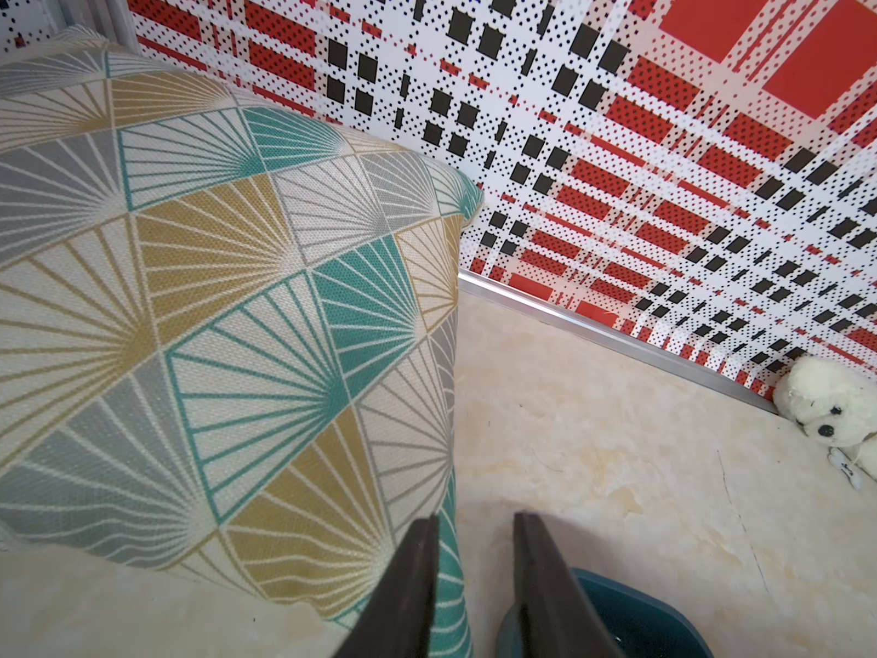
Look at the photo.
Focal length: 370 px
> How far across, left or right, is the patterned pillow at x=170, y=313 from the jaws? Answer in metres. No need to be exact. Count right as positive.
-0.14
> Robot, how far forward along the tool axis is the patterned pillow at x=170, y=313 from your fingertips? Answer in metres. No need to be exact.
0.09
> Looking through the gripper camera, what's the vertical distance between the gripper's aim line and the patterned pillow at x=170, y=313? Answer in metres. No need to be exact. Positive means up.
0.02
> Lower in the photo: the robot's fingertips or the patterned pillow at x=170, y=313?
the robot's fingertips
